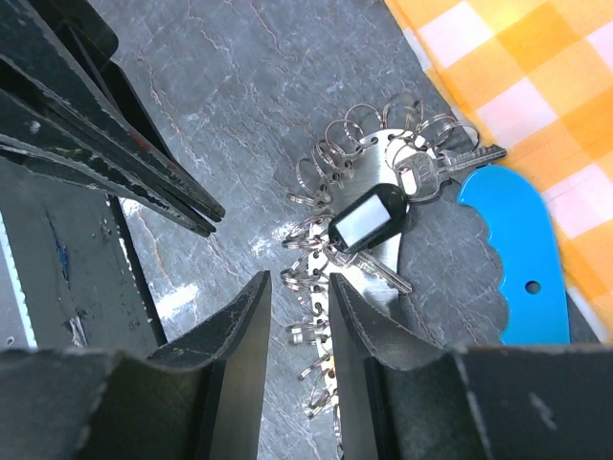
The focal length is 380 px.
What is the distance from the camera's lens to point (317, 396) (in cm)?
21.0

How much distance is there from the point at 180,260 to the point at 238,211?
55mm

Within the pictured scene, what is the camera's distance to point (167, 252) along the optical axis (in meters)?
0.258

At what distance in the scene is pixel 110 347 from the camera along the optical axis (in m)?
0.270

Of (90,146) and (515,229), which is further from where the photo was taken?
(515,229)

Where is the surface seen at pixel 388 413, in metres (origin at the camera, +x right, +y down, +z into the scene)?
(0.012, 0.027, 0.055)

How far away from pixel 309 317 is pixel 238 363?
0.137m

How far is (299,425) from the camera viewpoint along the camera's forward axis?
213 millimetres

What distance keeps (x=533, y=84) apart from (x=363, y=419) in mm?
172

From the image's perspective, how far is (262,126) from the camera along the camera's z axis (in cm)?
23.4

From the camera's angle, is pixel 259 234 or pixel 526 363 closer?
pixel 526 363

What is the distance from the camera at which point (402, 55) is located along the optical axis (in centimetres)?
20.3

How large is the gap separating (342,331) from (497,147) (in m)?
0.126

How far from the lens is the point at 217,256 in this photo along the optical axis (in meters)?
0.241

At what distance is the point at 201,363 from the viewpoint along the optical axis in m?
0.068

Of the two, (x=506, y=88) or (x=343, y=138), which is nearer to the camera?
(x=506, y=88)

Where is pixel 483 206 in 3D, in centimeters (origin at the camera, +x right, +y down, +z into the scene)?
(8.5, -1.2, 17.8)

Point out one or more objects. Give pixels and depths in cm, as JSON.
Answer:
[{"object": "black label fob", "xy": [369, 218], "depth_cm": 19.3}, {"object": "keys", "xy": [421, 176], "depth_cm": 19.3}]
